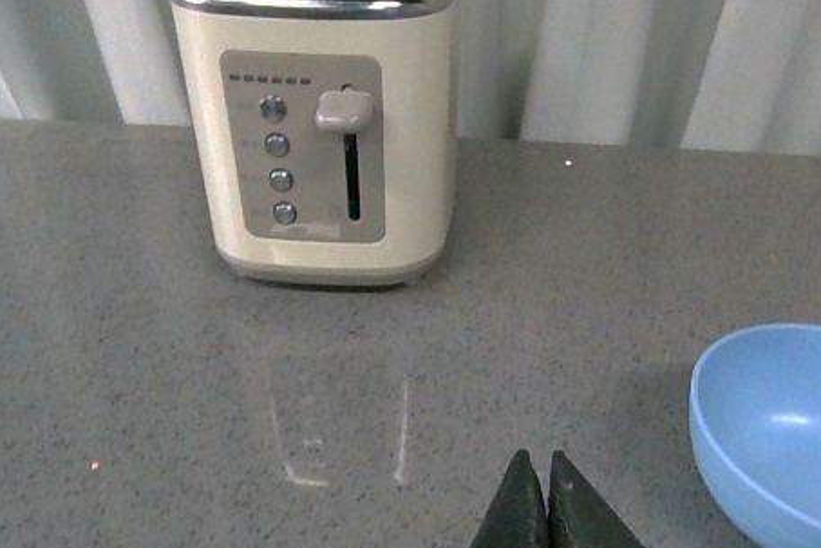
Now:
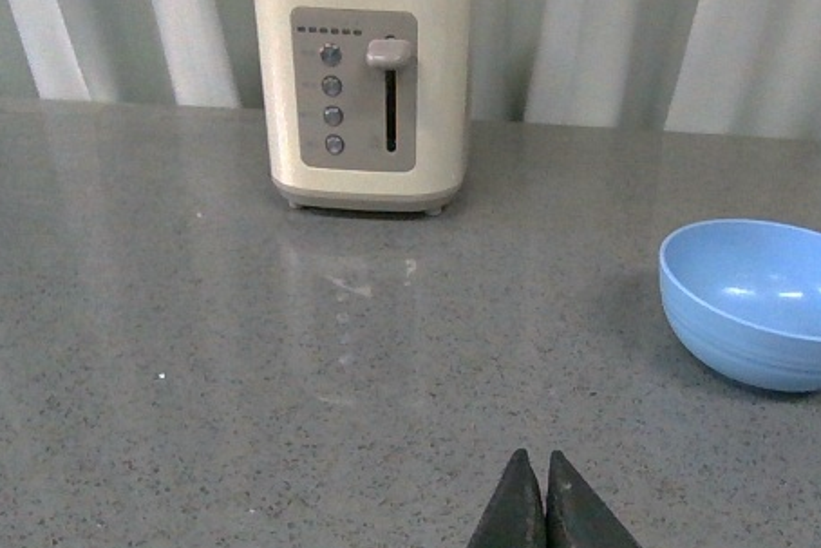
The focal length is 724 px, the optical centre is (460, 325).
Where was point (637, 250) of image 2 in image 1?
[655, 333]
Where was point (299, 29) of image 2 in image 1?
[232, 78]
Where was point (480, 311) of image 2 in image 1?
[463, 440]
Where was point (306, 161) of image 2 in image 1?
[252, 231]
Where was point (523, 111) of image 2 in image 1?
[519, 125]
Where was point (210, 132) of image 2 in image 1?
[157, 162]
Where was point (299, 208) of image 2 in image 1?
[249, 280]
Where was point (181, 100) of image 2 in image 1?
[127, 117]
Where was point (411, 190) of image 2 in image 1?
[381, 263]
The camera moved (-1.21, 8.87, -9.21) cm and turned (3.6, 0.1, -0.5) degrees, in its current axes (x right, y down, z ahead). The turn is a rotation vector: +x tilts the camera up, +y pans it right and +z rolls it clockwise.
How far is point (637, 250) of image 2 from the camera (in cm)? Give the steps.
In image 1: (655, 333)
Lens distortion: small
Corrected for the turn = (655, 333) rotated by (-3.6, -0.1, 0.5) degrees = (654, 380)
Disparity in y = 380 - 250 = 130 px
Pixels from centre = 380 - 325 = 55 px
Depth = (focal length * move down - pixels from centre * move ahead) / disparity = (724 * 8.87 - 55 * (-9.21)) / 130 = (6421.88 - (-506.55)) / 130 = 6928.43 / 130 = 53.3 cm
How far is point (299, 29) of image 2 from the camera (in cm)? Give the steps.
In image 1: (232, 78)
Lens distortion: small
Corrected for the turn = (232, 78) rotated by (-3.6, -0.1, 0.5) degrees = (237, 126)
Disparity in y = 126 - 29 = 97 px
Pixels from centre = 126 - 325 = -199 px
Depth = (focal length * move down - pixels from centre * move ahead) / disparity = (724 * 8.87 - (-199) * (-9.21)) / 97 = (6421.88 - 1832.79) / 97 = 4589.09 / 97 = 47.3 cm
